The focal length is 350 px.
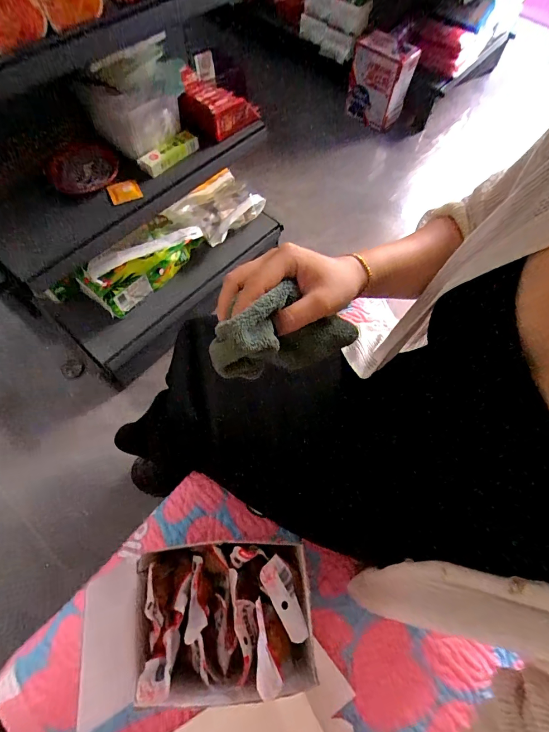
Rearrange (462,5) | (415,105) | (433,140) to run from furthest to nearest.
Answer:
(433,140) → (415,105) → (462,5)

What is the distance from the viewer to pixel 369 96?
1408 mm

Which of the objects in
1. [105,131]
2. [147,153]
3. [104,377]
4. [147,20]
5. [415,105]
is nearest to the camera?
[147,20]

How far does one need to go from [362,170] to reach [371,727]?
172.6 centimetres

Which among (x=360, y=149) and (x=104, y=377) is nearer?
(x=104, y=377)

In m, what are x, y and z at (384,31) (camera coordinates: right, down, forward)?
(0.406, -1.240, 1.307)

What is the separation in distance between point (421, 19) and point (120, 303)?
154.7 centimetres

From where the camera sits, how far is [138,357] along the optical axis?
990 millimetres

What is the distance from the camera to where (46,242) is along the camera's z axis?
2.397 feet

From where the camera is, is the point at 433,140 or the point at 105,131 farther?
the point at 433,140

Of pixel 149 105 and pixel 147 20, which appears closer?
pixel 147 20

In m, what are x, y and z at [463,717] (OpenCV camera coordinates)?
(0.232, 0.430, 0.432)

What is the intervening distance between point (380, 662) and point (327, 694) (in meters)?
0.079

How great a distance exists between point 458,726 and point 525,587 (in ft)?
1.211

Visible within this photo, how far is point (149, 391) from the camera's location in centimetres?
105.9

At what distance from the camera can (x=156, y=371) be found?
104.1 cm

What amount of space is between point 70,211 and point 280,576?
2.388ft

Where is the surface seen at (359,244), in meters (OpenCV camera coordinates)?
(0.401, -0.572, 1.663)

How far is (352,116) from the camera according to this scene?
1438 millimetres

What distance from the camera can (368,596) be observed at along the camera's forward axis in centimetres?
45.1

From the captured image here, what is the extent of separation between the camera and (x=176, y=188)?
794 millimetres

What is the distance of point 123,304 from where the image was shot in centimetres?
89.8

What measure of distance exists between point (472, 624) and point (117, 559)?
0.452 metres
